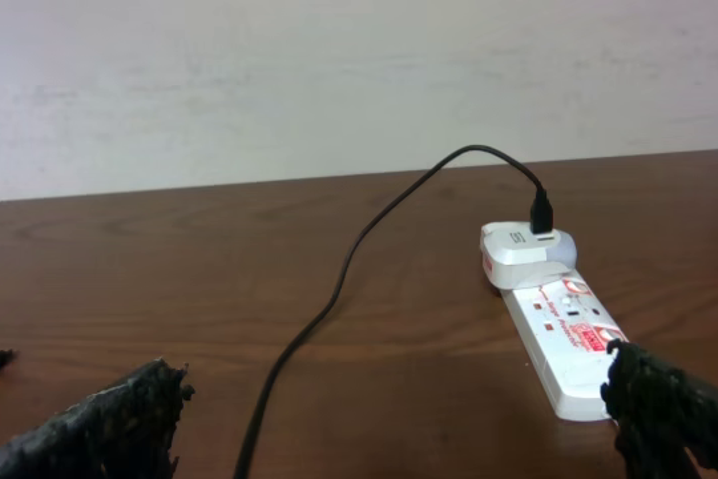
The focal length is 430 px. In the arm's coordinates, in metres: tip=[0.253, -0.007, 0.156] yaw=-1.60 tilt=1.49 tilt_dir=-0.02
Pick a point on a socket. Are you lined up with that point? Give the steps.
Socket: pixel (552, 313)
Going straight down, the gripper lands: below the picture
Gap right in the picture ≈ 0.114 m
Gap up in the picture ≈ 0.179 m
Picture right, in the arm's axes = (cos(yaw), sin(yaw)) = (cos(-1.60), sin(-1.60)) = (-0.029, -1.000)
Picture up, in the arm's axes = (-sin(yaw), cos(yaw)) = (1.000, -0.029)
Move = gap right × picture right + gap up × picture up = 0.114 × (-0.029, -1.000) + 0.179 × (1.000, -0.029) = (0.176, -0.119) m
Goal = tip + move = (0.253, -0.007) + (0.176, -0.119) = (0.429, -0.126) m
Length of the move = √(0.176² + (-0.119)²) = 0.212 m
Lined up (within 0.02 m)? 0.212 ≥ 0.02, so no
